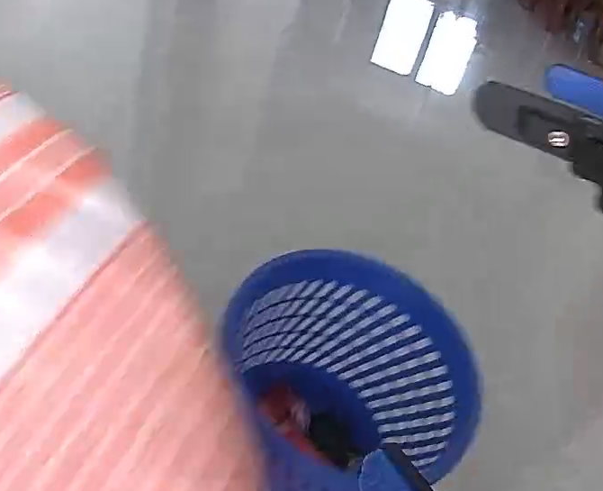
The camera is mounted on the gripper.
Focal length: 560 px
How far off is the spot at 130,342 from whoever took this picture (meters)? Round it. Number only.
0.17

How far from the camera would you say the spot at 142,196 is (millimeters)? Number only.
934

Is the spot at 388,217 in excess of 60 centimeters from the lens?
yes

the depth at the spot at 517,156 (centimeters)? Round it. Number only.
160

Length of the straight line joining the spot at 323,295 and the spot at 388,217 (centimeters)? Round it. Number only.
56

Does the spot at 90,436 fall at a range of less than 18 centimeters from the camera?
yes

